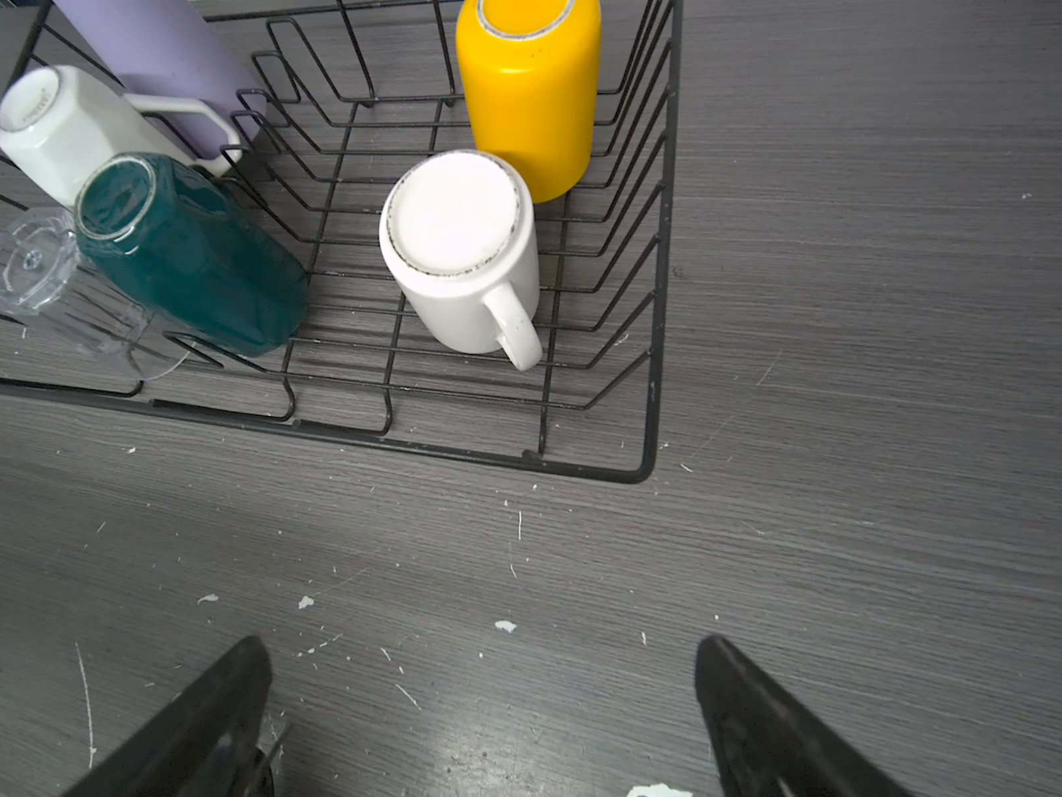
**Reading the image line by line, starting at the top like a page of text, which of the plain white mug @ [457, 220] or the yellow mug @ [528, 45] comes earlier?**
The yellow mug

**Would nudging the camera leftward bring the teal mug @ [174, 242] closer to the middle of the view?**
Yes

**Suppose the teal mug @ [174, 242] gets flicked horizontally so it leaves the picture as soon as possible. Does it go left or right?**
Left

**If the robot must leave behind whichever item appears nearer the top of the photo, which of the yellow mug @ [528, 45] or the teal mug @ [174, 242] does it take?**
The teal mug

